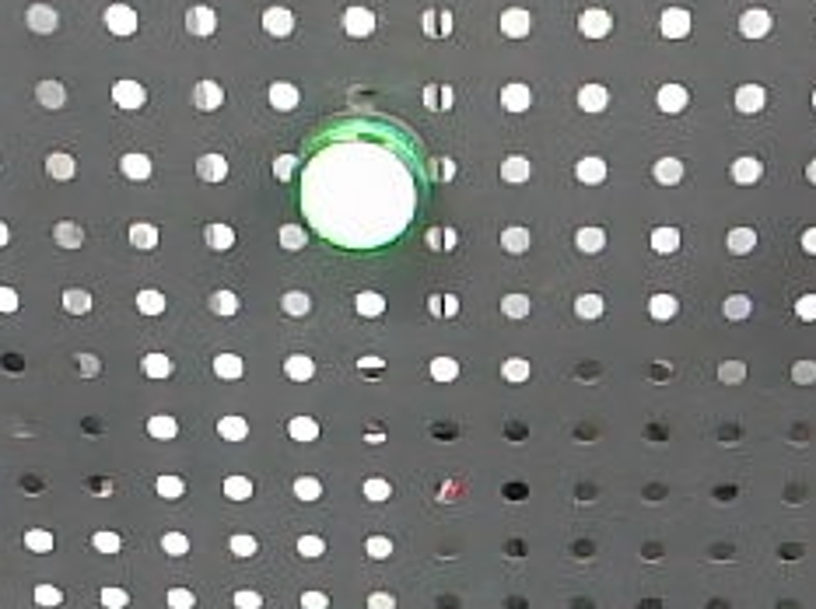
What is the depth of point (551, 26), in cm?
34.3
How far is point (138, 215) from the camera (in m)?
0.363
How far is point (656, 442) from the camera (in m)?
0.385
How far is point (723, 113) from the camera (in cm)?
35.0
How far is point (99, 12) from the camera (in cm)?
34.4
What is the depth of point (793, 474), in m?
0.385
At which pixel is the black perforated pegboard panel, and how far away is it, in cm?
(281, 327), 37.5 cm
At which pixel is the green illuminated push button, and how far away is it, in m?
(362, 183), 0.346 m
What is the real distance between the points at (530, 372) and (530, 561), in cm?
4.9
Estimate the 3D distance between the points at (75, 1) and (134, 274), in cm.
6.0
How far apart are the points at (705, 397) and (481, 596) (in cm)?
7.4
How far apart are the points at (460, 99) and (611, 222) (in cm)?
4.1
